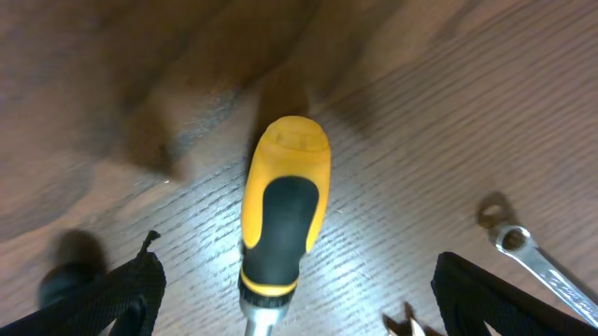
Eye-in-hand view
Measured along the approach axis, the fingertips are short of the silver shaft at <511, 238> by 40mm.
The lateral move that lines the hand up with the silver shaft at <511, 238> is 98mm to the right.
